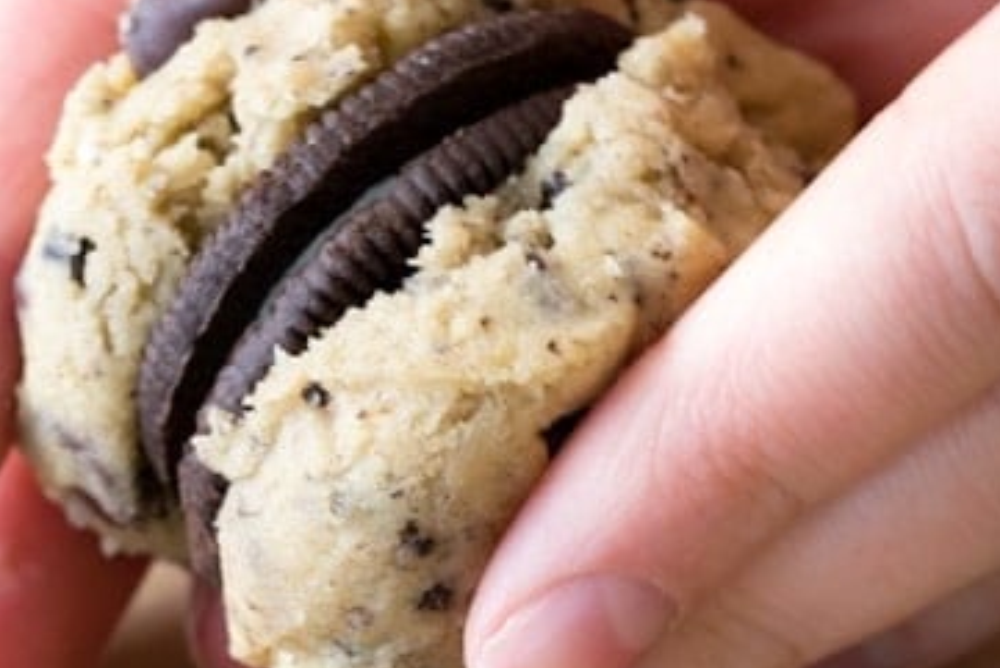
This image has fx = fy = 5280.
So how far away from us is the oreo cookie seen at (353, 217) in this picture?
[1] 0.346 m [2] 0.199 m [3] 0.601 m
[1]
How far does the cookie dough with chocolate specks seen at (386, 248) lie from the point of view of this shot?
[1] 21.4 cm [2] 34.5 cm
[2]
